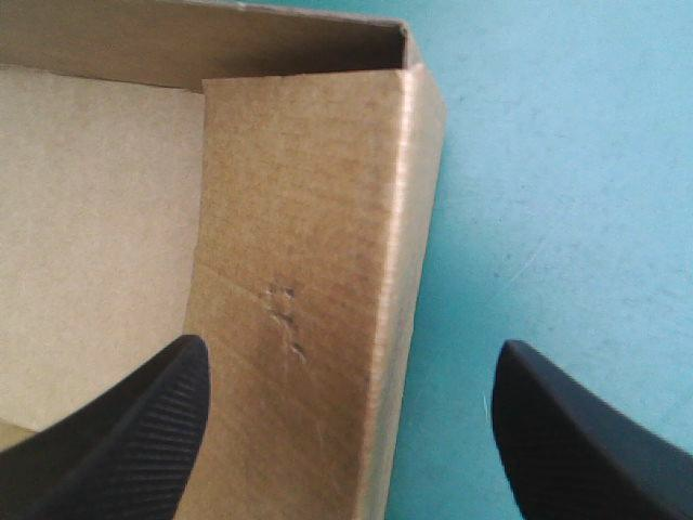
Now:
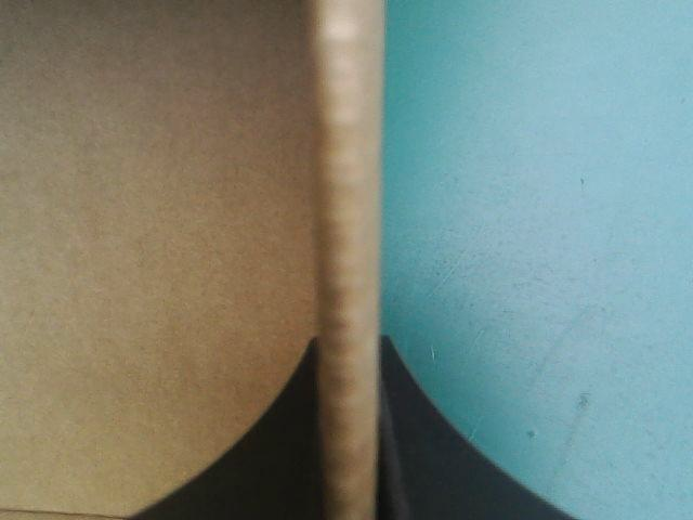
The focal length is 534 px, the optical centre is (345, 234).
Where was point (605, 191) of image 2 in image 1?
out of view
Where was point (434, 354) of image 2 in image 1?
[481, 401]
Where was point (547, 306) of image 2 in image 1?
[670, 334]
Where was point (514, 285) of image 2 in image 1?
[618, 298]
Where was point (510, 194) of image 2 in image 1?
[621, 140]
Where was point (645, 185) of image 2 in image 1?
out of view
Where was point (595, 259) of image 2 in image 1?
out of view
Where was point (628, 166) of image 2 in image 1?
out of view
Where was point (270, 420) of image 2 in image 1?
on the gripper
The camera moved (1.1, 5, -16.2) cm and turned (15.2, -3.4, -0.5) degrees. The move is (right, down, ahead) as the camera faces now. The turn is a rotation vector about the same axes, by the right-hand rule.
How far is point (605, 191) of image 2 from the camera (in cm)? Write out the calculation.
Match in image 1: out of view, so can't triangulate
Depth by eye ~ 36.6 cm
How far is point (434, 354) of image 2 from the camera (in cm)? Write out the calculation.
Match in image 1: (481, 401)
Lens distortion: small
With the camera's turn undone = (481, 401) rotated by (-15.2, 3.4, 0.5) degrees = (534, 582)
Shift in y = 582 - 354 = 228 px
Pixels from centre = 582 - 234 = 348 px
Depth = (focal length * move down - pixels from centre * move ahead) / shift = (534 * 5 - 348 * (-16.2)) / 228 = (2670 - (-5637.6)) / 228 = 8307.6 / 228 = 36.4 cm
